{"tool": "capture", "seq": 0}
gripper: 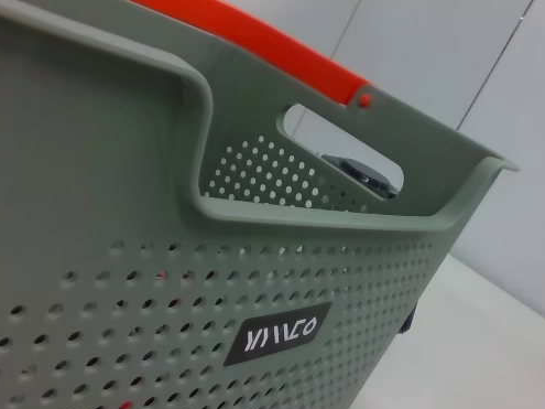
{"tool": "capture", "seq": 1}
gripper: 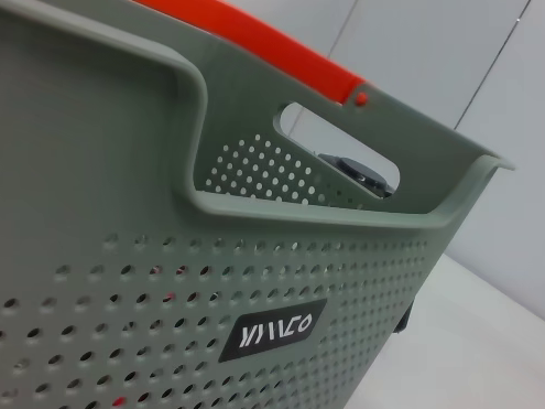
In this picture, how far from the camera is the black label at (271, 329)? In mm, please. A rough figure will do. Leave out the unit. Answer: 260
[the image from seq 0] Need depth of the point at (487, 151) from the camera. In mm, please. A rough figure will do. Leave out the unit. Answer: 394
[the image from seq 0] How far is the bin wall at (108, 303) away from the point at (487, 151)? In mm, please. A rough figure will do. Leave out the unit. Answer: 273
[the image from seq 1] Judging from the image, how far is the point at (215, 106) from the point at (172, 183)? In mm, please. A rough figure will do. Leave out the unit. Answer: 329
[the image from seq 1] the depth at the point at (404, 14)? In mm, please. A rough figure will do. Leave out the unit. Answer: 887
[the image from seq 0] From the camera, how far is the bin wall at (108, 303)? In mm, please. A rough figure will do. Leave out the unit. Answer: 190
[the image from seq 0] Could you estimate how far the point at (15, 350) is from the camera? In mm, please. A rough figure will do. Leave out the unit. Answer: 179
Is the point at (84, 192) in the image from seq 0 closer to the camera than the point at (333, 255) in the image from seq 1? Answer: yes
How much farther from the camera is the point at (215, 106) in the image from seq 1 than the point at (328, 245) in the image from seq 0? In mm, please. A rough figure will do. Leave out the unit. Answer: 248
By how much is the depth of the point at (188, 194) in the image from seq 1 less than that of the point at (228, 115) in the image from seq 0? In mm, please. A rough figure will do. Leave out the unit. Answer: 320
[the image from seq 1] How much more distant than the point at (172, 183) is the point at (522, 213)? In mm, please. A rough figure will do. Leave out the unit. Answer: 720
